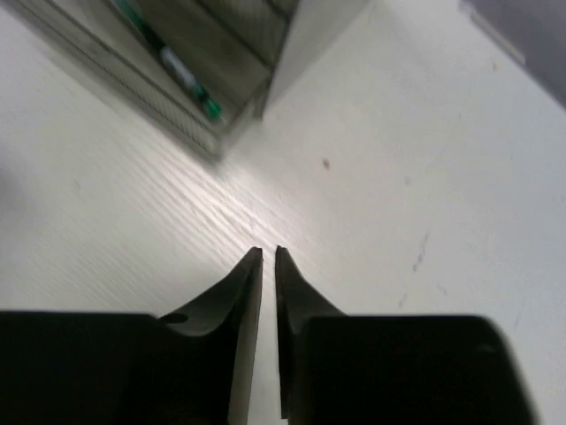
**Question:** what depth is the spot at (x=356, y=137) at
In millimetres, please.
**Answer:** 294 mm

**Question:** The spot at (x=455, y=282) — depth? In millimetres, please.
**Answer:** 292 mm

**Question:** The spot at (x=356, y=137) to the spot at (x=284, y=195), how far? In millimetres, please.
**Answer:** 82 mm

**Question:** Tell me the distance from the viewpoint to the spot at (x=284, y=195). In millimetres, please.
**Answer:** 274 mm

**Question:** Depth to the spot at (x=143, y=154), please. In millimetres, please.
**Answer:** 258 mm

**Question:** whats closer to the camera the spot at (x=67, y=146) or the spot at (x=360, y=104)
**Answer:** the spot at (x=67, y=146)

